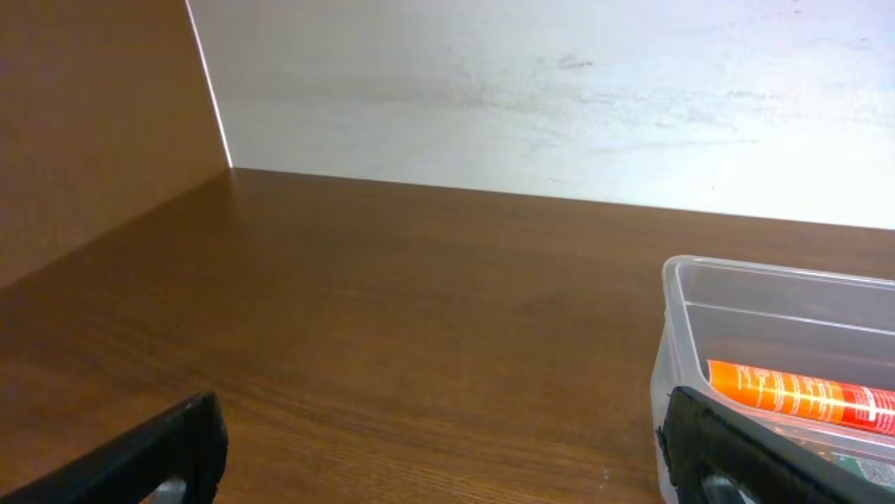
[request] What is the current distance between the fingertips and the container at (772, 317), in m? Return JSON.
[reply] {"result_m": 0.283}
